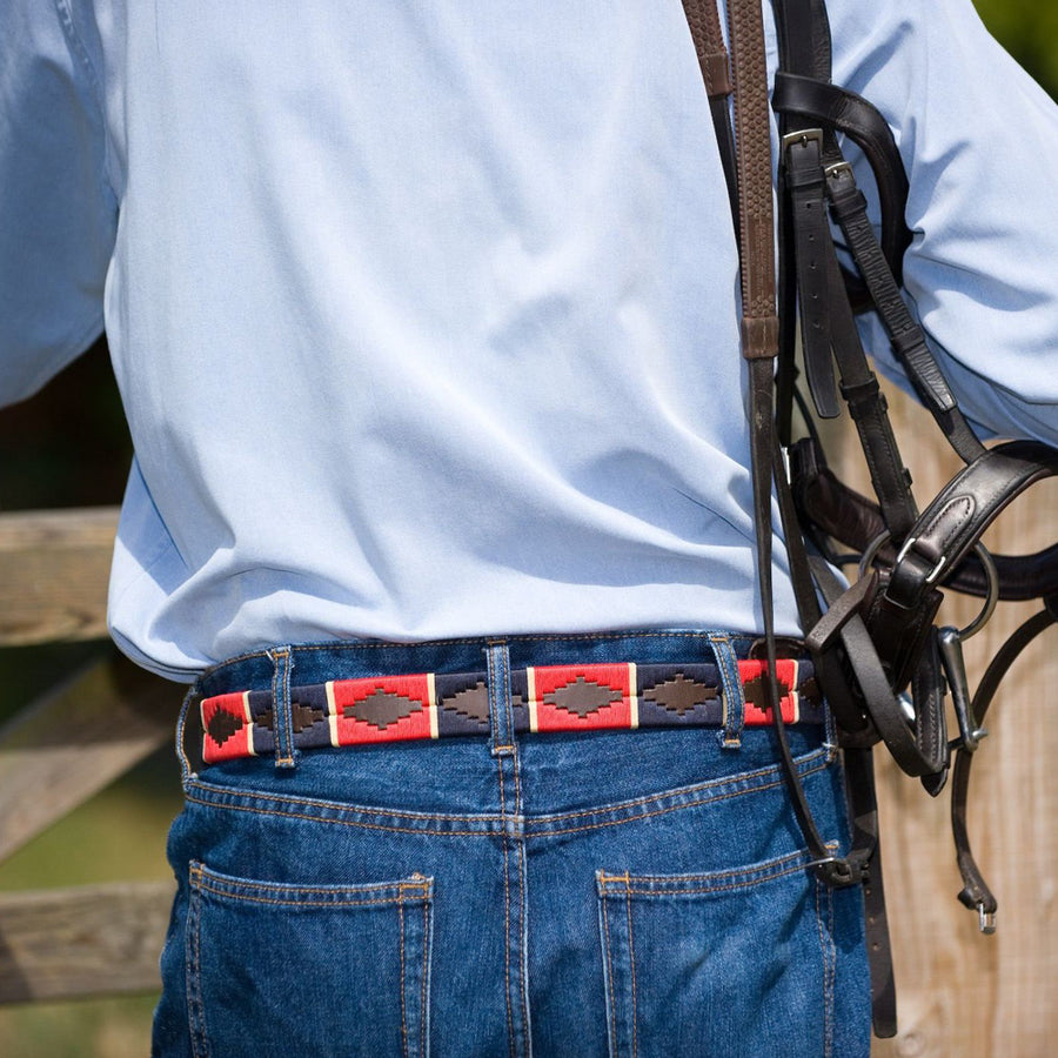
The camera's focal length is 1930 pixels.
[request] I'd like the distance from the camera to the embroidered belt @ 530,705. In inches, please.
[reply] 40.1
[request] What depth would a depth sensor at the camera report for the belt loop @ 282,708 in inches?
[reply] 40.5
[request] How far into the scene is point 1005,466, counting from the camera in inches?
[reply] 44.0
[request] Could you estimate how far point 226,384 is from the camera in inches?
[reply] 41.0
